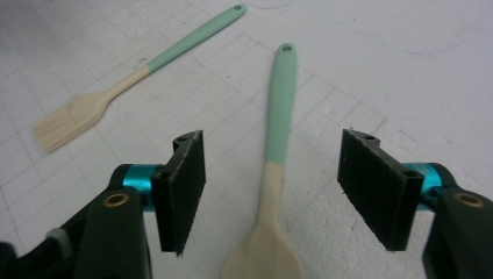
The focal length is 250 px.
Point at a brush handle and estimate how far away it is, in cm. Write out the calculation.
Pixel: (283, 78)
Edge pixels: (268, 133), (287, 135)
Size in pixels = sqrt((287 - 268)^2 + (135 - 133)^2) = 19 px
True size ≈ 1.3 cm
Distance = focal length * true size / size in pixels = 250 * 1.3 / 19 = 17.1 cm
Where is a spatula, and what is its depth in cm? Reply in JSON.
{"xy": [262, 258], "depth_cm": 13.0}
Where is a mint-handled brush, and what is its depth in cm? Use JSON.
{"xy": [77, 115], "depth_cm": 18.8}
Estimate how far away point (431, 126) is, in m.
0.155
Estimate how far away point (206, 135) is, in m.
0.173
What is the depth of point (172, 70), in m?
0.209
